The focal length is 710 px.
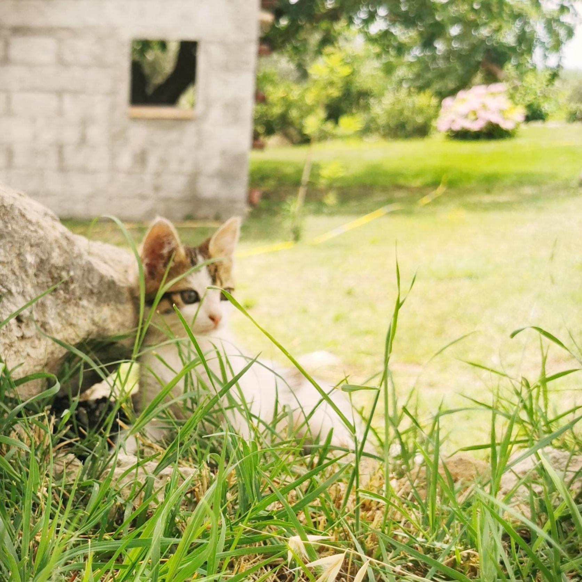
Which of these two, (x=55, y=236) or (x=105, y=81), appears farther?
(x=105, y=81)

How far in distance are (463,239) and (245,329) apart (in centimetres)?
212

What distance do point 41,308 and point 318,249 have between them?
11.8ft

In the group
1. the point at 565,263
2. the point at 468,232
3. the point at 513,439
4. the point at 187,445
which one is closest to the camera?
the point at 187,445

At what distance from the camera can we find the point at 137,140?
5695 millimetres

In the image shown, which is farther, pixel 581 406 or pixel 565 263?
pixel 565 263

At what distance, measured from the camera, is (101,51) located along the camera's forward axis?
5.47m

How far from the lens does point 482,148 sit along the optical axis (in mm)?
6984

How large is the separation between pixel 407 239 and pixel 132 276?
345 centimetres

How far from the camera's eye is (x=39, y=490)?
0.99 meters

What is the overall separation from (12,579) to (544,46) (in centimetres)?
659

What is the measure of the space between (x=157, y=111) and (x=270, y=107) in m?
3.48

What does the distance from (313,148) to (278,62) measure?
169cm

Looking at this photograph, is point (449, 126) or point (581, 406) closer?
point (581, 406)

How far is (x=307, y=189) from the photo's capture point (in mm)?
6926

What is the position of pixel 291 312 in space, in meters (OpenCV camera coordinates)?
(0.00, 0.11, 3.54)

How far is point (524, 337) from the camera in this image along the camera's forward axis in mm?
3191

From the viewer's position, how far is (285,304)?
3674mm

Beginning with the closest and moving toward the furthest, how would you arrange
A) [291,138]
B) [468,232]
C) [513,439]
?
[513,439], [468,232], [291,138]

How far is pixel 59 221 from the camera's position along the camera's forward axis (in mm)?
1436

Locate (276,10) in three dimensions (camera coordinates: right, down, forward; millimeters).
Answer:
(-144, -2825, 7117)

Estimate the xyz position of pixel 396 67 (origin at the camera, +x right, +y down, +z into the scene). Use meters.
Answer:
(1.15, -2.45, 7.72)

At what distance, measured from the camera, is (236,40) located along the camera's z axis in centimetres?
555
